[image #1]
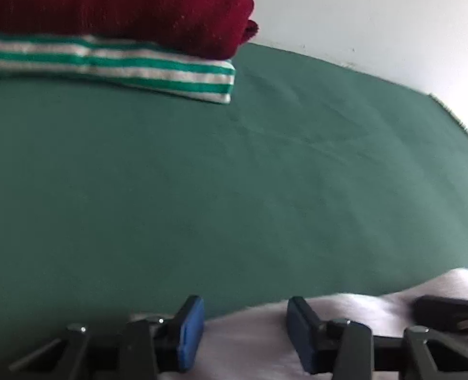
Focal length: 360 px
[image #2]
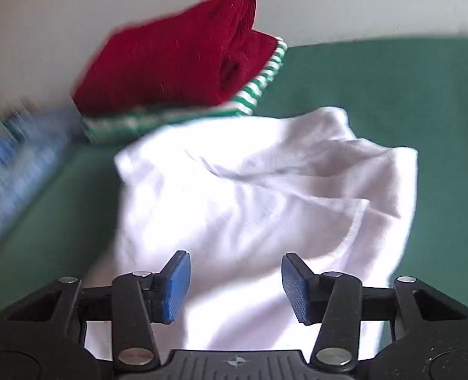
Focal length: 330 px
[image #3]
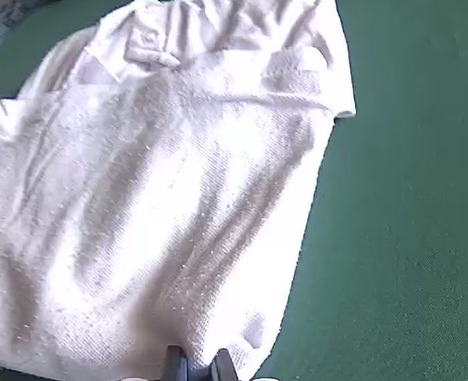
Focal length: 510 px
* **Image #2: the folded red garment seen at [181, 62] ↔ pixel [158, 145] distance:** 8.6 cm
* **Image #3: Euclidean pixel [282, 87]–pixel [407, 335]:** 12.2 cm
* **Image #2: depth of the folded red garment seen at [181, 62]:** 30.7 cm
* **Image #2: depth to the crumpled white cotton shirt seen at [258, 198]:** 25.4 cm
